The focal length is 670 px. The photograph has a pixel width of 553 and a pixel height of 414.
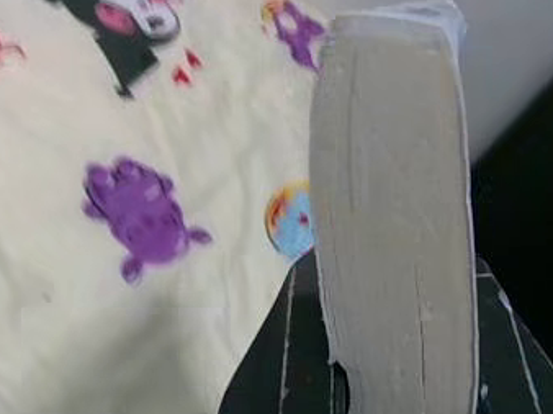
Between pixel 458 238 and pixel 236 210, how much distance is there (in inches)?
21.71

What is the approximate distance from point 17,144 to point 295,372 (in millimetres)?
509

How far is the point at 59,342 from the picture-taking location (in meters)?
0.443

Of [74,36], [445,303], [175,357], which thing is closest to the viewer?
[445,303]

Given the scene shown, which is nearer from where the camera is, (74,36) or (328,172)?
(328,172)

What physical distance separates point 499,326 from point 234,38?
0.750 metres

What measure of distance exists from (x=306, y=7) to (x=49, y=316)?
60.9 centimetres

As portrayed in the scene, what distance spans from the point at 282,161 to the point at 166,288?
22.8cm

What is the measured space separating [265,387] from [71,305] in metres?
0.422

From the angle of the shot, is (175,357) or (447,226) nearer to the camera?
(447,226)

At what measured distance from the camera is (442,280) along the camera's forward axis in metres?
0.070

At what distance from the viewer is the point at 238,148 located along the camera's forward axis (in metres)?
0.676

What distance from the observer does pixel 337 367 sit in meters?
0.073

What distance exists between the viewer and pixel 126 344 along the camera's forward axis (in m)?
0.471

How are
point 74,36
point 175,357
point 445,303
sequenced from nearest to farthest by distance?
1. point 445,303
2. point 175,357
3. point 74,36

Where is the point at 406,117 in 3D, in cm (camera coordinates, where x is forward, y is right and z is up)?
(7.3, 1.4, 1.0)

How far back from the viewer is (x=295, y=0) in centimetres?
90.5

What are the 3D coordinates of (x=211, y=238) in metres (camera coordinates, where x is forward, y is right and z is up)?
(0.580, -0.055, -0.026)

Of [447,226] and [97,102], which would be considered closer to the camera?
[447,226]

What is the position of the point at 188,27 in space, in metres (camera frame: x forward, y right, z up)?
(0.760, -0.099, 0.205)

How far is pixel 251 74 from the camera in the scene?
30.43 inches

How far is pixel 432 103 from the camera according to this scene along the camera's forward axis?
0.072 metres

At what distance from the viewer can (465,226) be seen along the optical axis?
0.071 meters
